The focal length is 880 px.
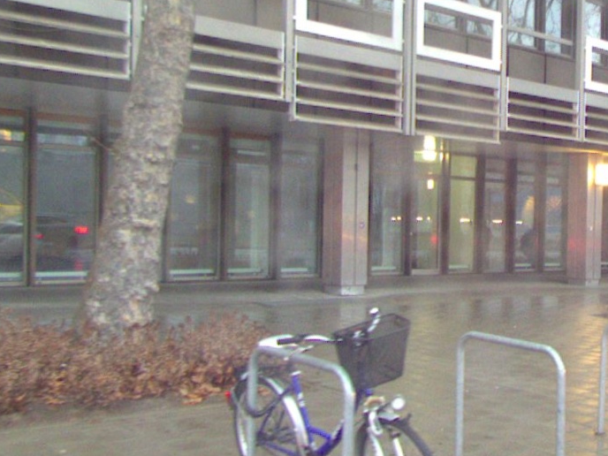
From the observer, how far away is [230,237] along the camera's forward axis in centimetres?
2045

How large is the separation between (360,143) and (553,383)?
917 cm

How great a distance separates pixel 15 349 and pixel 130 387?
1.09 metres

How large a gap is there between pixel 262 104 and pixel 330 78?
1.53m

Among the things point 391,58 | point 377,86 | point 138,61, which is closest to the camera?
point 138,61

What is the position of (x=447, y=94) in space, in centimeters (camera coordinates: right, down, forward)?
(291, -258, 1740)

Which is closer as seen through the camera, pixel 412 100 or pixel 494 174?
pixel 412 100

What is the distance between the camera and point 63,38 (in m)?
13.2

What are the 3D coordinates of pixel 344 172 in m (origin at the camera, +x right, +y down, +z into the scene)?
(0.80, -1.00, 16.54)

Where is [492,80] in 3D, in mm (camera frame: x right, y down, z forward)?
(3661, -2742, 16690)

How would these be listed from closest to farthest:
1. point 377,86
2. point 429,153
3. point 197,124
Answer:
1. point 377,86
2. point 197,124
3. point 429,153

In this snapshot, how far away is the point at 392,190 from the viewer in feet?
69.7

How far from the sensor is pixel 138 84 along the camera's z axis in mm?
8413

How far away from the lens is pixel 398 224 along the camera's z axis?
69.9 feet

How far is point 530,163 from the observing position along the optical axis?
25.4 m

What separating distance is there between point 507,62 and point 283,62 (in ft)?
17.1

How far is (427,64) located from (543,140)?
470 centimetres

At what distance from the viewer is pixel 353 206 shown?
16654mm

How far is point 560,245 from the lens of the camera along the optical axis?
86.5ft

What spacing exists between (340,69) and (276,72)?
105 centimetres

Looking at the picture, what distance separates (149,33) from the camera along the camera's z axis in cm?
848

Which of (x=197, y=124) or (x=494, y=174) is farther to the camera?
(x=494, y=174)

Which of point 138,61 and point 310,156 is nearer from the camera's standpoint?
point 138,61
